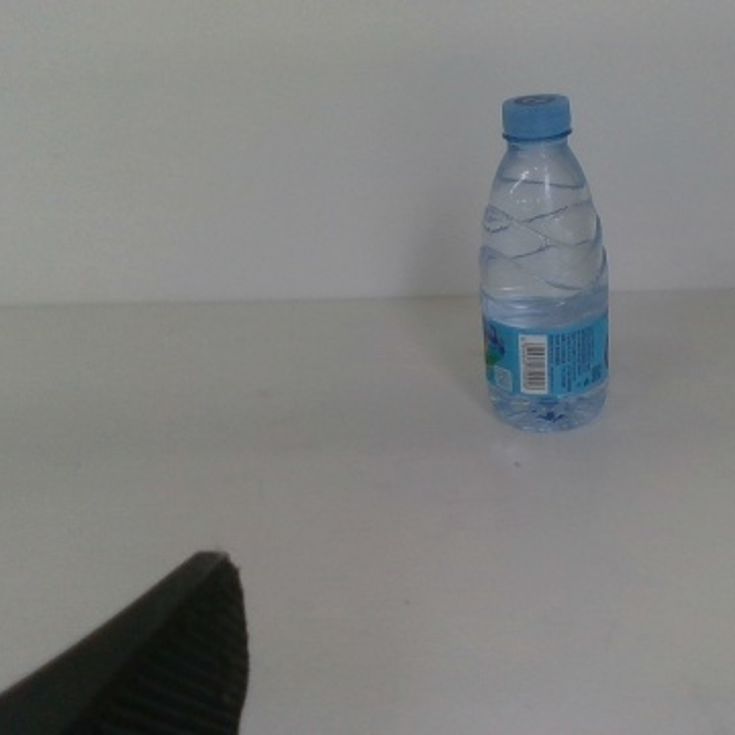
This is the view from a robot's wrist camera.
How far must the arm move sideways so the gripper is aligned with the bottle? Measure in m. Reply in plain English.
With respect to the gripper tips, the lateral displacement of the bottle is 0.026 meters right.

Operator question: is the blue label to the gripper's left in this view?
no

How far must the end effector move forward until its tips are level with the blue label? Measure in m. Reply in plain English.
The forward distance from the fingertips along the gripper's axis to the blue label is 0.339 meters.

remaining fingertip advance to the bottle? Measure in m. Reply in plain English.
The along-axis distance from the fingertips to the bottle works out to 0.340 meters.

